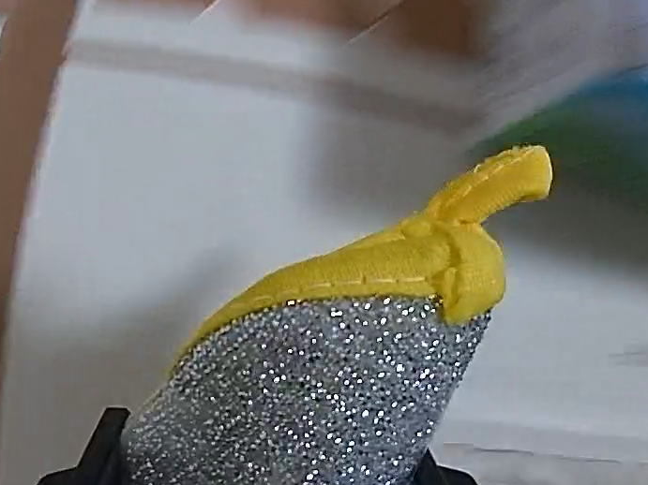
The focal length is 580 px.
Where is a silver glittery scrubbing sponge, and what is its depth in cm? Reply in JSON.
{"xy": [297, 412], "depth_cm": 8.9}
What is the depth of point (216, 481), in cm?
9.0
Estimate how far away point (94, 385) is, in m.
0.249
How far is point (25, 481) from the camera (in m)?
0.249
